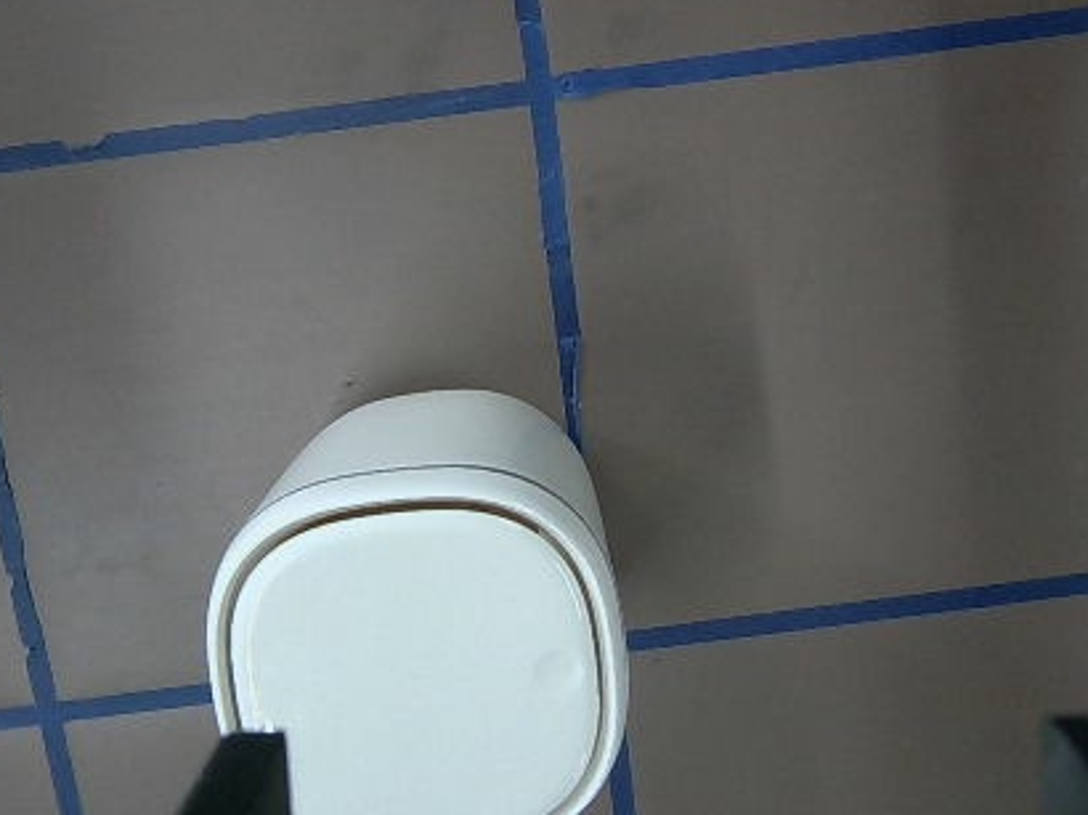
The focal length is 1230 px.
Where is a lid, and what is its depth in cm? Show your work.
Pixel: (415, 643)
Endpoints: (235, 698), (597, 662)
Size in the image = √((597 − 235)² + (698 − 662)²) = 364 px
Actual size ≈ 11.5 cm
Distance from the camera = focal length × actual size / size in the image = 1230 × 11.5 / 364 = 38.9 cm
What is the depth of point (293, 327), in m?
0.50
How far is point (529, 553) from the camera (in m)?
0.38
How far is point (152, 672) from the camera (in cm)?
53.2
